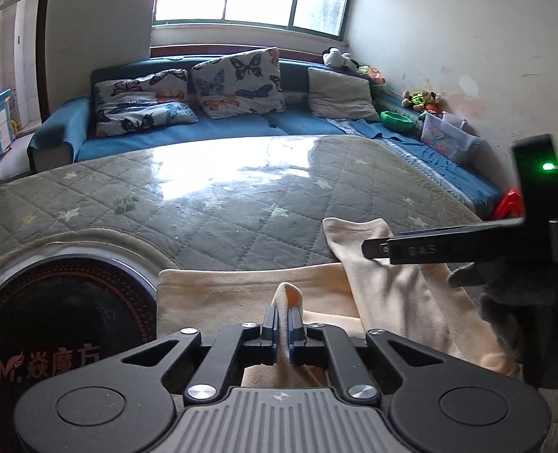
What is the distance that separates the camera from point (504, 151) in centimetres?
135.5

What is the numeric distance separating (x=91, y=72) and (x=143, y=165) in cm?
165.5

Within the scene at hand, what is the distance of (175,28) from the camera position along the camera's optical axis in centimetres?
177.7

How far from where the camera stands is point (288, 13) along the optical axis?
2.151 meters

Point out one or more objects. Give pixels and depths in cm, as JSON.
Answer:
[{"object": "red stool", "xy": [510, 205], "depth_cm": 113.6}, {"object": "quilted grey table cover", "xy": [244, 208], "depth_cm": 30.0}, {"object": "cream garment", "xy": [222, 295], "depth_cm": 20.0}, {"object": "blue sofa", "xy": [244, 123], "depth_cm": 150.6}, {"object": "round black hotplate", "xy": [59, 319], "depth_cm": 15.9}]

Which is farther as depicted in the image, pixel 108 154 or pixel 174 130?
pixel 174 130

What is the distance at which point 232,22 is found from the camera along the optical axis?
2.028 metres

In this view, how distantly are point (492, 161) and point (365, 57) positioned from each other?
1.649 metres

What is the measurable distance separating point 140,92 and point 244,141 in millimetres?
1338

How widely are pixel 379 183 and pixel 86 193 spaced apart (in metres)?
0.419

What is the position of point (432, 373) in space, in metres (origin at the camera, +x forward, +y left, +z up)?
(0.058, -0.042, -0.039)

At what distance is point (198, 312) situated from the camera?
186mm

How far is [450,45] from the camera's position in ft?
4.849

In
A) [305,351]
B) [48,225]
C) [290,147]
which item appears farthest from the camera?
[290,147]

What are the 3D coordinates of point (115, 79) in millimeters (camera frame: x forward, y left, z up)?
(1304, 1015, 939)

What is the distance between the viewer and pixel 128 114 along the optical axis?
1.239m

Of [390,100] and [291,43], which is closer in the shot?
[390,100]

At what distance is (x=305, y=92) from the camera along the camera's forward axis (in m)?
1.923
